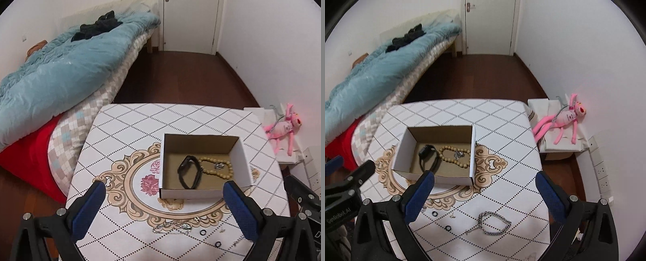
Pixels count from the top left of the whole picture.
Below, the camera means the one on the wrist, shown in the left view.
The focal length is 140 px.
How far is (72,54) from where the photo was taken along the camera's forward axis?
0.423 meters

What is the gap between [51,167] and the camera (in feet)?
0.999

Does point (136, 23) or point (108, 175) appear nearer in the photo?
point (108, 175)

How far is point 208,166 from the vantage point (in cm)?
31.3

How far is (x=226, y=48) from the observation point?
161.4 cm

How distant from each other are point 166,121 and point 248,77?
51.15 inches

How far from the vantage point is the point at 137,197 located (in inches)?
10.66

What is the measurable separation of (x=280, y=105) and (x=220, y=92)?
2.132ft

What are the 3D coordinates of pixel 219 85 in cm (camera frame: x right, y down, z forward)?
(63.4, -49.5, 138.6)

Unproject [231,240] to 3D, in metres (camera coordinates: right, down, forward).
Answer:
(0.143, 0.220, 0.199)

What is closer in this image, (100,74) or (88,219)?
(88,219)

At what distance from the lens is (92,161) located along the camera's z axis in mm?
324

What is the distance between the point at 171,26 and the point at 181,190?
2220mm

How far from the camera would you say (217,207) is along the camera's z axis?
0.252 m

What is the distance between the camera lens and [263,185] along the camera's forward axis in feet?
0.892

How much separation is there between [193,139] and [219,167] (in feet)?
0.318

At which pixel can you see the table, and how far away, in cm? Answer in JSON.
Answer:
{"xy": [139, 130], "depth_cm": 38.7}

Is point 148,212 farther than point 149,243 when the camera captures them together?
Yes
